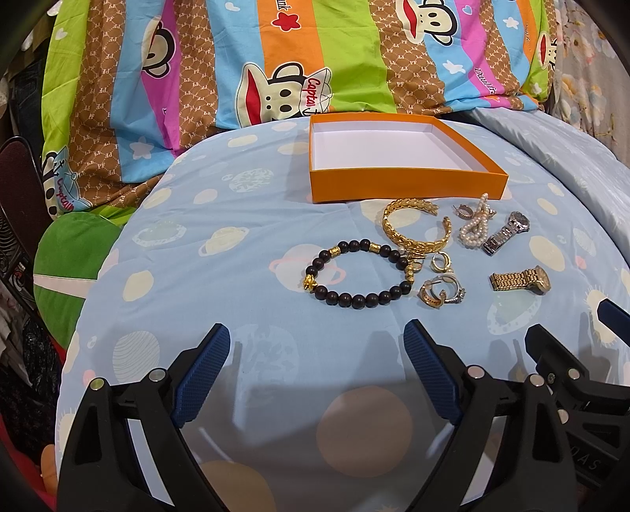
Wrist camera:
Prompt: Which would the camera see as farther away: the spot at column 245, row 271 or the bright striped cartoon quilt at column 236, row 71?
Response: bright striped cartoon quilt at column 236, row 71

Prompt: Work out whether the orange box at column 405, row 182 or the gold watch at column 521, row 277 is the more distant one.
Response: orange box

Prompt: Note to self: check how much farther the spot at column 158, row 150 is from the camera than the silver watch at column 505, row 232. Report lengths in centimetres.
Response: 30.0

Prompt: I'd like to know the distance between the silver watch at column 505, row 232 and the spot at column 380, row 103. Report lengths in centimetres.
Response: 42.9

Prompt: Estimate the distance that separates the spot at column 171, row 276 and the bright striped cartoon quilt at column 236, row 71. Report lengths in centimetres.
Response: 47.8

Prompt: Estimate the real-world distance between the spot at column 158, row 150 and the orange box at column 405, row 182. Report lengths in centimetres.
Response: 56.7

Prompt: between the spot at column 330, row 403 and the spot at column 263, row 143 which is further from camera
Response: spot at column 263, row 143

